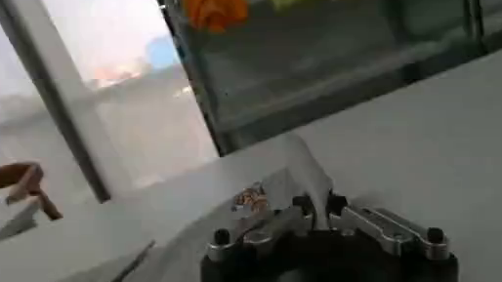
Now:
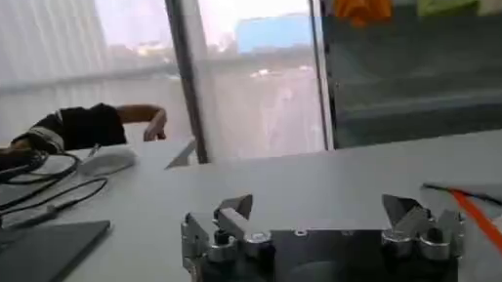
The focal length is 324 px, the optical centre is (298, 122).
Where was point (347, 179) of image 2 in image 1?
[173, 207]
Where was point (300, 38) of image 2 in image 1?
hidden
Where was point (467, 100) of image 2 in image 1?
[343, 81]
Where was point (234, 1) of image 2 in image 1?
[97, 28]
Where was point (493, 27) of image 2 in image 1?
[360, 7]
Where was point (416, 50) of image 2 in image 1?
[295, 42]
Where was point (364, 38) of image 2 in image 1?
[242, 41]
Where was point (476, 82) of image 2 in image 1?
[353, 62]
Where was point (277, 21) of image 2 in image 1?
[151, 41]
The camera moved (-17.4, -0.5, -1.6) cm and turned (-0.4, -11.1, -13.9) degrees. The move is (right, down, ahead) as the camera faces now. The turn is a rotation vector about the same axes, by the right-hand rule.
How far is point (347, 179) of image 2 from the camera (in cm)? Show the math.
Same point in image 1: (173, 207)
Lens distortion: small
With the camera's turn undone = (173, 207) rotated by (0.4, 11.1, 13.9) degrees = (225, 177)
Parallax in x = 225 - 347 = -122 px
Pixels from centre = 225 - 298 = -73 px
Depth = (focal length * move right - pixels from centre * move ahead) / parallax = (324 * (-17.4) - (-73) * (-1.6)) / (-122) = (-5637.6 - 116.8) / (-122) = -5754.4 / (-122) = 47.2 cm
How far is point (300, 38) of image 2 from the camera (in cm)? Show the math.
Same point in image 1: hidden, so can't triangulate
Estimated depth ≈ 162.3 cm
